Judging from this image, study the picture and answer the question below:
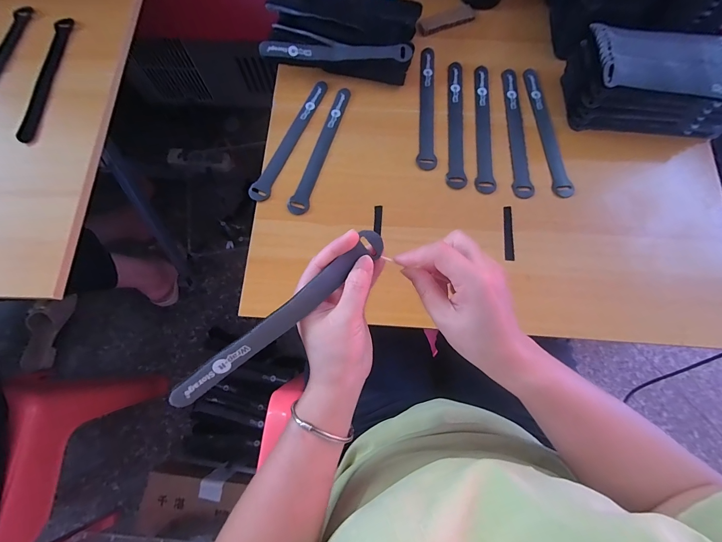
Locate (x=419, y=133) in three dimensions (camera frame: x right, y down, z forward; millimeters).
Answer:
(82, -191, 438)

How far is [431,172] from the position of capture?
1.374 ft

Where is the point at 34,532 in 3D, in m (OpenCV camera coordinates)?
(-0.558, 0.447, 0.539)

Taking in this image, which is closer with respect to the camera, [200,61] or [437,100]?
[437,100]

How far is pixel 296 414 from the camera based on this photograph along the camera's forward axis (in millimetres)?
257

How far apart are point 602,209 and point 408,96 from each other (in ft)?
1.004

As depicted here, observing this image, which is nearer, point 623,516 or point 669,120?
point 623,516

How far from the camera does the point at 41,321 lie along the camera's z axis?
840 mm

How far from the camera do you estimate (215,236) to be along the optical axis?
3.109 feet

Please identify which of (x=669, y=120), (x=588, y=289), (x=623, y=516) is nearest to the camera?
(x=623, y=516)

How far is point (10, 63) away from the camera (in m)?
0.465

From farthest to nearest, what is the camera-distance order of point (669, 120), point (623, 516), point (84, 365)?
point (84, 365), point (669, 120), point (623, 516)

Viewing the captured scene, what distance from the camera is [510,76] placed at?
1.537 ft

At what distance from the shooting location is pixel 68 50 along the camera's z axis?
1.508ft

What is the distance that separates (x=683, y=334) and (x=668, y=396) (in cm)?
76.1

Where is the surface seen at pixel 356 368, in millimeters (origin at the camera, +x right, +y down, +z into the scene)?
(-4, 78, 253)

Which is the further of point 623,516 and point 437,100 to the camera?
point 437,100

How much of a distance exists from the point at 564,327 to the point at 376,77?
1.387 ft

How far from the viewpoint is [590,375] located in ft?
2.840

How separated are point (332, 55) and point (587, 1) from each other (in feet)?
1.137

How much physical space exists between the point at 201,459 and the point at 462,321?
732 millimetres

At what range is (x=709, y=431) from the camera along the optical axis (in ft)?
2.962

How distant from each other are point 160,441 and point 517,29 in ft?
3.833
